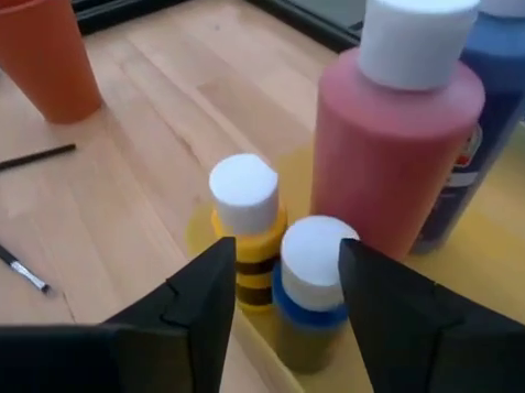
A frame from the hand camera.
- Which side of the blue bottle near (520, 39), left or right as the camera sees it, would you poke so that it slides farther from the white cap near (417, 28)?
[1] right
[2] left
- [2]
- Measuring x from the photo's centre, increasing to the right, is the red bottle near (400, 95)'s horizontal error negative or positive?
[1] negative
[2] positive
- [2]
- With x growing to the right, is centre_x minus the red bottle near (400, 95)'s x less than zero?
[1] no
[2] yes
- [2]
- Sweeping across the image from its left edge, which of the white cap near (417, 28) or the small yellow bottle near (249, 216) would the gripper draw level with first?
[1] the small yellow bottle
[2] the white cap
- [1]
